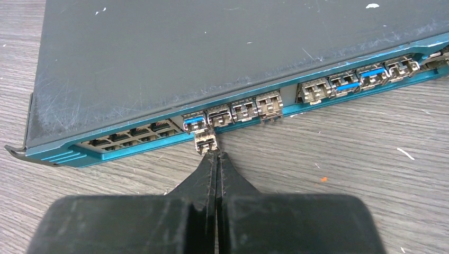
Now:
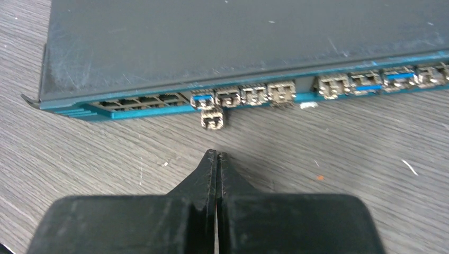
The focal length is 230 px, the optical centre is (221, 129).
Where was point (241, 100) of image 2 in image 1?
[232, 117]
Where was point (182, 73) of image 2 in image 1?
[172, 97]
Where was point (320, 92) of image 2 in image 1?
[305, 98]
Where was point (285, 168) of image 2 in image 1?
[287, 176]
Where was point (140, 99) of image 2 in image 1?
[131, 132]
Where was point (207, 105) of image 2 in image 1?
[199, 127]
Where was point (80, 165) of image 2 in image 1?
hidden
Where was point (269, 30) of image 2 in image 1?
[248, 46]
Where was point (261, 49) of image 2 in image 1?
[244, 63]
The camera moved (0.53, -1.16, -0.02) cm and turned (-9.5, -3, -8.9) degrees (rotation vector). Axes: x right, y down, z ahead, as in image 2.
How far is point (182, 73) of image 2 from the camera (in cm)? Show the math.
Same point in image 1: (172, 97)
Lens distortion: small
Without the rotation = (172, 97) rotated by (9.5, 3, 8.9) degrees = (191, 51)
Disparity in y = 51 − 73 = -22 px
Pixels from centre = 51 − 129 = -78 px
Depth = (focal length × move down − pixels from centre × move ahead) ÷ disparity = (230 × (-1.16) − (-78) × (-0.02)) ÷ (-22) = (-266.8 − 1.56) ÷ (-22) = -268.36 ÷ (-22) = 12.2 cm
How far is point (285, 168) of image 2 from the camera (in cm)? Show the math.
Same point in image 1: (287, 176)
Lens distortion: small
Without the rotation = (287, 176) rotated by (9.5, 3, 8.9) degrees = (293, 148)
Disparity in y = 148 − 168 = -20 px
Pixels from centre = 148 − 129 = 19 px
Depth = (focal length × move down − pixels from centre × move ahead) ÷ disparity = (230 × (-1.16) − 19 × (-0.02)) ÷ (-20) = (-266.8 − (-0.38)) ÷ (-20) = -266.42 ÷ (-20) = 13.3 cm
